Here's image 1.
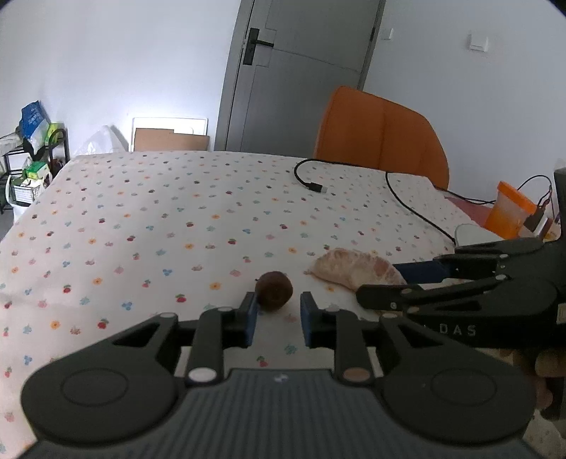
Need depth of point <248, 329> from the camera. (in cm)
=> Approximately 10.2 cm.
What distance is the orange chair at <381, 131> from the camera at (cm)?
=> Approximately 67.7 cm.
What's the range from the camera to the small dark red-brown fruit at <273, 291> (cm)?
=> Approximately 16.3 cm.
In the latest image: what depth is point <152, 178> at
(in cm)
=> Approximately 28.9 cm.
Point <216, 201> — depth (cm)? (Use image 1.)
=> Approximately 27.0 cm.
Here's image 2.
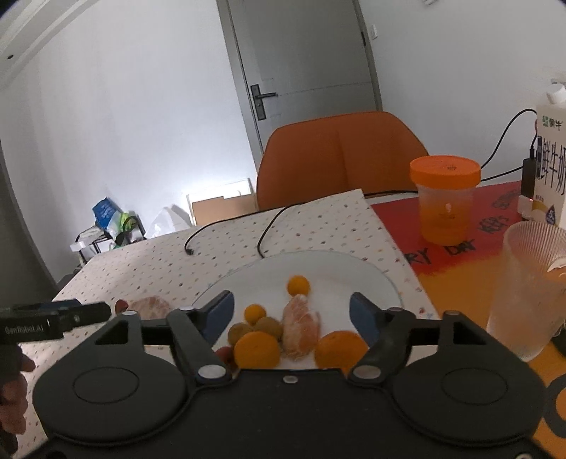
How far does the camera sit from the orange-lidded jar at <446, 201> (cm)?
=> Approximately 28.9 cm.
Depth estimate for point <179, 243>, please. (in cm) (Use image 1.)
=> Approximately 20.6 cm.
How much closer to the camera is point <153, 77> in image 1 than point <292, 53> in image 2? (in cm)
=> 18.6 cm.
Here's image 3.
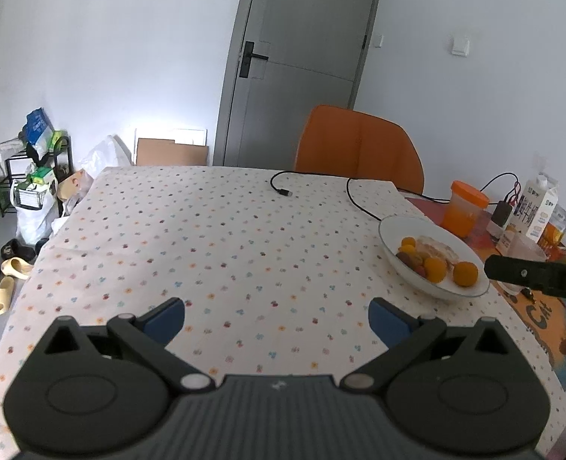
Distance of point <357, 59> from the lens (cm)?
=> Approximately 158.9 cm.
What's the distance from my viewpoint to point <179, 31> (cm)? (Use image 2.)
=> Approximately 125.0 cm.
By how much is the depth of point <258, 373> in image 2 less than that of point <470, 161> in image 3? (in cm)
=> 88.8 cm.
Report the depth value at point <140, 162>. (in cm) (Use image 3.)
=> Approximately 153.0 cm.
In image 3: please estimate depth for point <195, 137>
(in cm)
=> Approximately 161.9 cm.
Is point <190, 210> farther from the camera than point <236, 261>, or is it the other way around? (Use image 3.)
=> Point <190, 210>.
